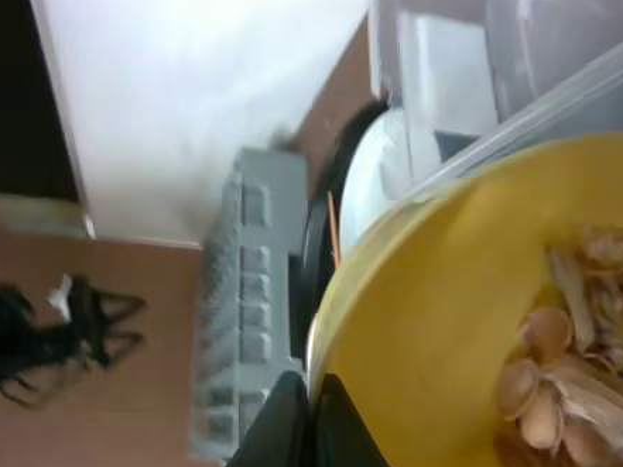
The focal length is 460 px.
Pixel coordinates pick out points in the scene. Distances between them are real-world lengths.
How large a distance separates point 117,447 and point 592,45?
3.791ft

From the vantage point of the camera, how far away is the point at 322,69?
25.55 inches

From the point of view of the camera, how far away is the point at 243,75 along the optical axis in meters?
0.657

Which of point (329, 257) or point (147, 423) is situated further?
point (147, 423)

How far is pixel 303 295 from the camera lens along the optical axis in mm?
615

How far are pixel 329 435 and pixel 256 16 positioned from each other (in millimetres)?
575

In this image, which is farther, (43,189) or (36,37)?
(43,189)

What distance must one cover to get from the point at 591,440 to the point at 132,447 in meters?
1.135

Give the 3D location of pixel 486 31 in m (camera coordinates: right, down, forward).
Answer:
(0.115, -0.132, 0.298)

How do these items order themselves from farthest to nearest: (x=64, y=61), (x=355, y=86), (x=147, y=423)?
(x=147, y=423) → (x=64, y=61) → (x=355, y=86)

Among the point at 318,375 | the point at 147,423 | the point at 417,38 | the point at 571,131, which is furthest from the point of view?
the point at 147,423

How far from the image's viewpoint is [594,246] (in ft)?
0.412

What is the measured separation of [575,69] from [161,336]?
110.9cm

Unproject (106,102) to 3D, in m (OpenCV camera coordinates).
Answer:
(-0.318, -0.204, 0.705)

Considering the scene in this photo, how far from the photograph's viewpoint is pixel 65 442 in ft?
3.319

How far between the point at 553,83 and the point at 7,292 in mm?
704

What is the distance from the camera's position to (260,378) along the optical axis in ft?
1.883

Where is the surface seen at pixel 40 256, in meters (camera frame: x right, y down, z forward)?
(-0.678, 0.056, 1.136)

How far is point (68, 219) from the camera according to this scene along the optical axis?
1.144 m

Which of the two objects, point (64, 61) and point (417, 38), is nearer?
point (417, 38)

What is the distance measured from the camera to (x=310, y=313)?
1.982 ft

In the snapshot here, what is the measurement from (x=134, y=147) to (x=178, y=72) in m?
0.231

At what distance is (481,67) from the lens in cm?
28.2
